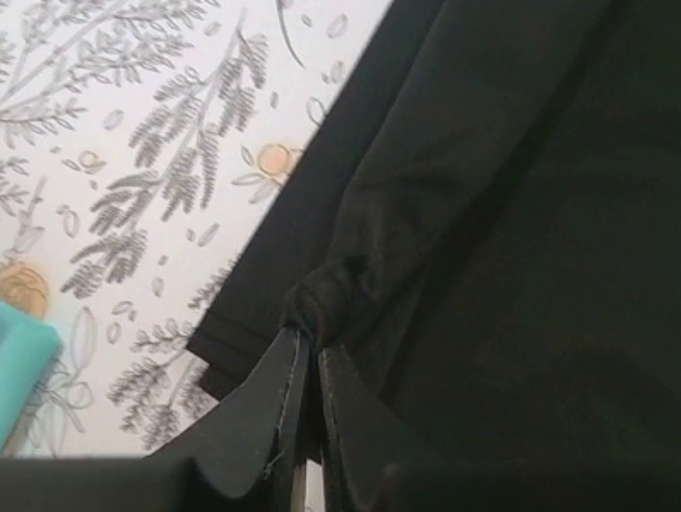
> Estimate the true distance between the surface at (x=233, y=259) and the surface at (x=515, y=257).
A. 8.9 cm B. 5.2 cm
A
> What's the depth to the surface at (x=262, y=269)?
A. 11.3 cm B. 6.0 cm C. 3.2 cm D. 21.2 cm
D
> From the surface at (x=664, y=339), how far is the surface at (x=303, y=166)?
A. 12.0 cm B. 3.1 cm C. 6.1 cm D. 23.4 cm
A
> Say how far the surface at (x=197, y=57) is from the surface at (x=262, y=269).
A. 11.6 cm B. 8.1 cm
B
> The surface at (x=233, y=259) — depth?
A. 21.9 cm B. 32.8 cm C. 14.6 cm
A
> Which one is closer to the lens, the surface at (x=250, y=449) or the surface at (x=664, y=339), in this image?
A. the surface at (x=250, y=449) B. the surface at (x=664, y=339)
A
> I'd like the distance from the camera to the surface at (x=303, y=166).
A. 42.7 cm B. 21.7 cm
B
